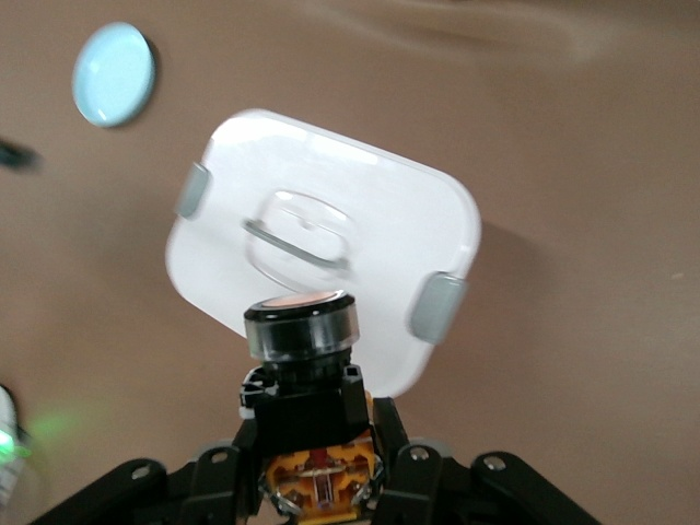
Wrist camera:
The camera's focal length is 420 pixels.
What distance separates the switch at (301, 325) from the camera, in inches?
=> 4.8
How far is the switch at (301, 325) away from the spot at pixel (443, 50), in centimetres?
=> 55.6
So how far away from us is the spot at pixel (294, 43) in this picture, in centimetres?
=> 64.8
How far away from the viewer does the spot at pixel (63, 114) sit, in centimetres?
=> 82.2
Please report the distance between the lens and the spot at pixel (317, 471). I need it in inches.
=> 4.8
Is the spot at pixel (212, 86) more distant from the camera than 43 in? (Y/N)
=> N
